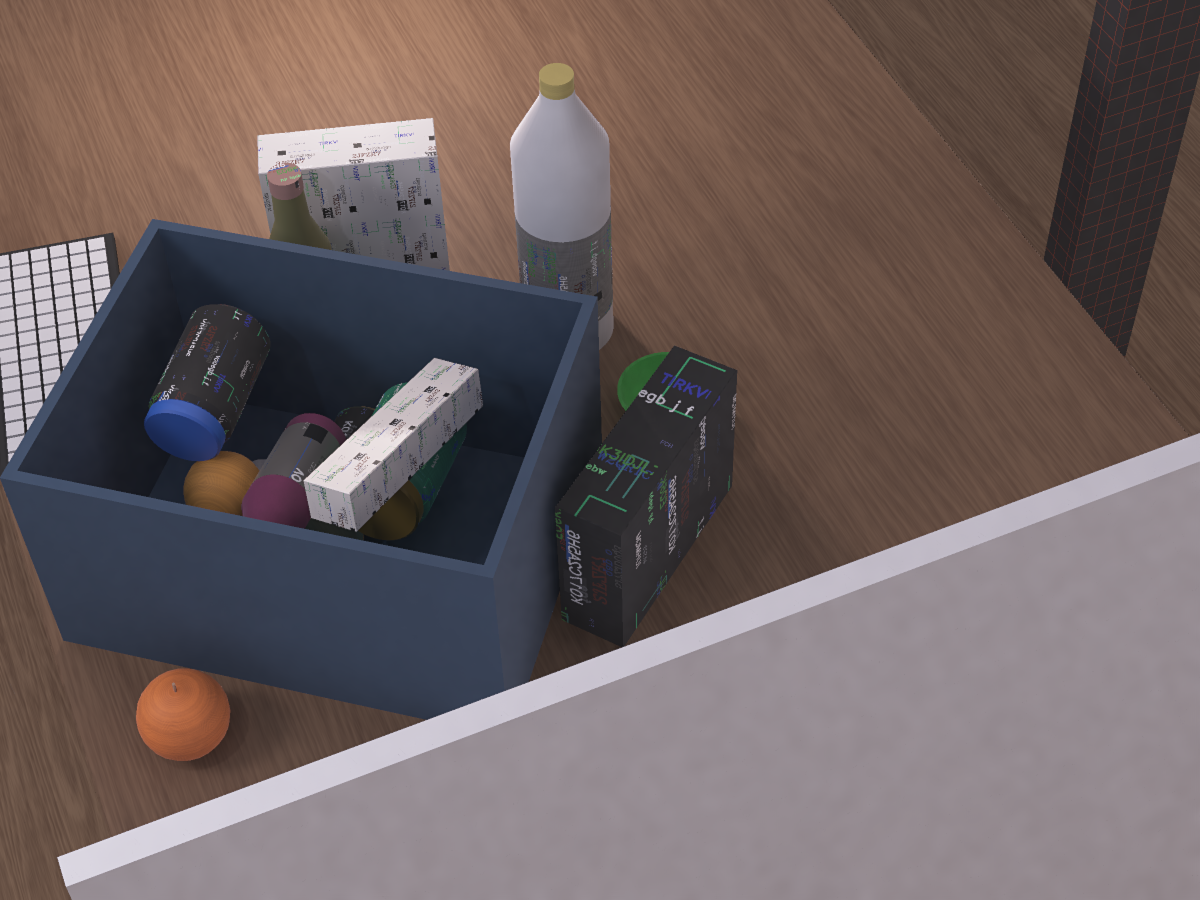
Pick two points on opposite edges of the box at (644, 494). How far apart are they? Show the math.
Real size: about 25.6 cm
Edge pixels: (562, 617), (730, 367)
Size in the image = sqrt((730 - 562)^2 + (617 - 367)^2) = 301 px
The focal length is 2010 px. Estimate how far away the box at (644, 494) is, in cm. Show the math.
Depth = focal length * real size / size in the image = 2010 * 25.6 / 301 = 171.0 cm
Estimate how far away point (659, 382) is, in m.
1.697
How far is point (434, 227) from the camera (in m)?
1.887
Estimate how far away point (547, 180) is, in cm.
175.7
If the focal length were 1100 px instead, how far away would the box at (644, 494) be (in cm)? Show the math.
Depth = focal length * real size / size in the image = 1100 * 25.6 / 301 = 93.6 cm
